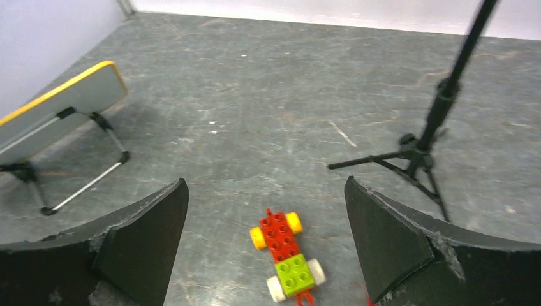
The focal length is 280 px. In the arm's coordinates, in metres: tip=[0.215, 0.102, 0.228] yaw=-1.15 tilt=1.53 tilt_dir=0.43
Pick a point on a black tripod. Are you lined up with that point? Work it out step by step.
Black tripod: pixel (416, 148)
Where the gripper would land if lowered vertically: (295, 269)
Error right in the image ≈ 0.149 m
Error up in the image ≈ 0.123 m
Image right, in the arm's axes = (cos(yaw), sin(yaw)) = (cos(-1.15), sin(-1.15)) = (0.408, -0.913)
Image up, in the arm's axes = (-sin(yaw), cos(yaw)) = (0.913, 0.408)
Move = error right × image right + error up × image up = 0.149 × (0.408, -0.913) + 0.123 × (0.913, 0.408) = (0.173, -0.086) m
Goal = tip + move = (0.215, 0.102) + (0.173, -0.086) = (0.388, 0.016) m
Length of the move = √(0.173² + (-0.086)²) = 0.193 m
Lined up (within 0.02 m)? 0.193 ≥ 0.02, so no
